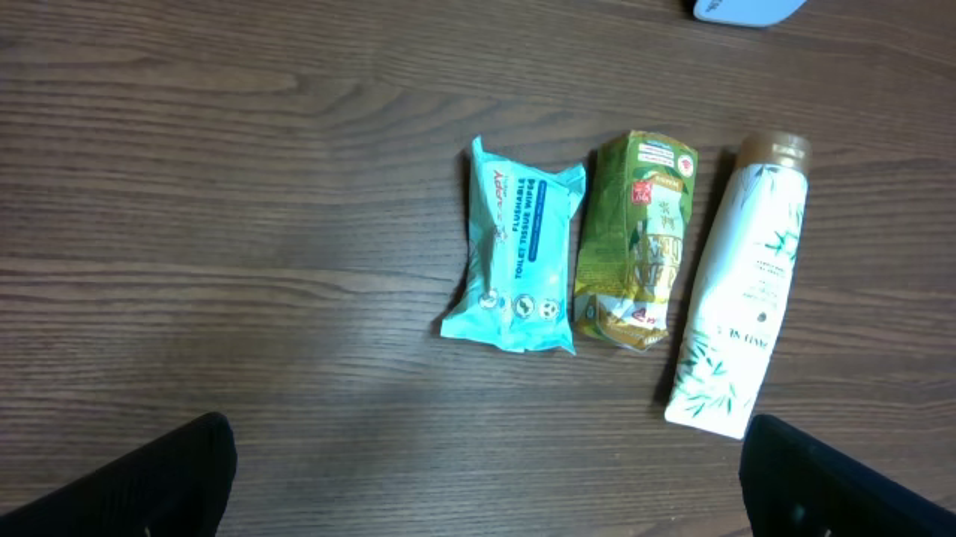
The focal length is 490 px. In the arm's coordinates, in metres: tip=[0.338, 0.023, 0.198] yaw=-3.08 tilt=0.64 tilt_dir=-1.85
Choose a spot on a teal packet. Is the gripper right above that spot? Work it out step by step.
Teal packet: at (510, 313)
Spot straight below the gripper: (394, 373)
Error right in the picture ≈ 0.063 m
Error up in the picture ≈ 0.036 m
Picture right, in the arm's axes = (cos(yaw), sin(yaw)) = (cos(-3.08), sin(-3.08)) = (-0.998, -0.062)
Picture up, in the arm's axes = (-sin(yaw), cos(yaw)) = (0.062, -0.998)
Move = error right × picture right + error up × picture up = 0.063 × (-0.998, -0.062) + 0.036 × (0.062, -0.998) = (-0.061, -0.040) m
Goal = tip + move = (0.338, 0.023) + (-0.061, -0.040) = (0.277, -0.017) m
Length of the move = √((-0.061)² + (-0.040)²) = 0.073 m
Lined up (within 0.02 m)? 0.073 ≥ 0.02, so no
